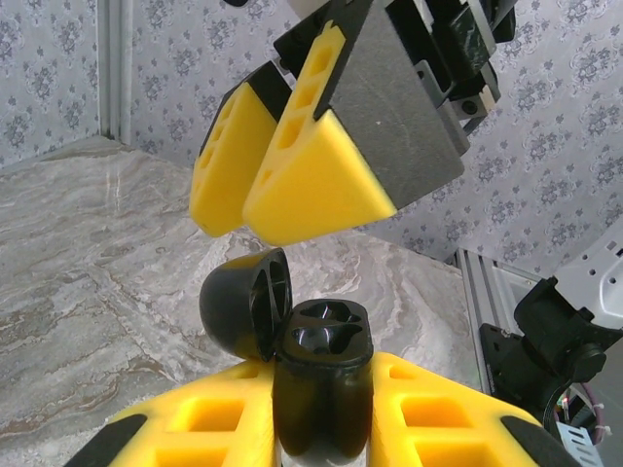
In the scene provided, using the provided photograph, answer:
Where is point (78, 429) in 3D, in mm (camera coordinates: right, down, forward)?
(-189, 156, 300)

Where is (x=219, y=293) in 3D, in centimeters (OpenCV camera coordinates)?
(-2.1, 1.3, 8.4)

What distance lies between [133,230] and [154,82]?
356 mm

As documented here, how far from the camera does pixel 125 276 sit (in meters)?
0.446

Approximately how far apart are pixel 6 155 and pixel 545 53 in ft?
2.729

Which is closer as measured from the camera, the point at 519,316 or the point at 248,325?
the point at 248,325

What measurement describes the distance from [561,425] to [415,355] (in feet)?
0.611

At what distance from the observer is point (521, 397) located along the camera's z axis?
1.431 ft

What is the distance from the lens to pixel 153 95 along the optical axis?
73.8 cm

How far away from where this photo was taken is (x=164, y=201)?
59.5 centimetres

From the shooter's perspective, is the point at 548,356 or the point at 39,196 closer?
the point at 548,356

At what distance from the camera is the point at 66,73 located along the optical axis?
2.078ft

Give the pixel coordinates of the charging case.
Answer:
[324,350]

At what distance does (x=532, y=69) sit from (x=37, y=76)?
30.06 inches

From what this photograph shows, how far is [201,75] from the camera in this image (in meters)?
0.699

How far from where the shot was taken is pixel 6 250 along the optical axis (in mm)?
428

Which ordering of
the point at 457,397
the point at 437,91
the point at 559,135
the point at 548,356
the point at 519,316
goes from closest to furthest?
the point at 457,397, the point at 437,91, the point at 548,356, the point at 519,316, the point at 559,135

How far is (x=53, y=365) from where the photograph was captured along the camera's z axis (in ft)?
1.104
